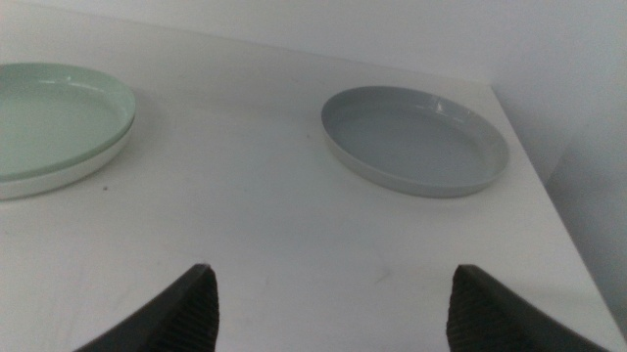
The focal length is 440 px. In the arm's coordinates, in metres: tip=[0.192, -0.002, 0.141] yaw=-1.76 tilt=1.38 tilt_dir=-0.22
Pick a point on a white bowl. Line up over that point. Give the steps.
White bowl: at (59, 178)
Spot straight below the gripper: below the picture
Offset right in the picture ≈ -0.182 m
Offset up in the picture ≈ 0.193 m
Picture right, in the arm's axes = (cos(yaw), sin(yaw)) = (cos(-1.76), sin(-1.76)) = (-0.188, -0.982)
Picture up, in the arm's axes = (-sin(yaw), cos(yaw)) = (0.982, -0.188)
Move = offset right × picture right + offset up × picture up = -0.182 × (-0.188, -0.982) + 0.193 × (0.982, -0.188) = (0.224, 0.142) m
New position = tip + move = (0.192, -0.002) + (0.224, 0.142) = (0.416, 0.140) m
Distance to move = √(0.224² + 0.142²) = 0.265 m
Lined up before the move (within 0.02 m)? 0.265 ≥ 0.02, so no
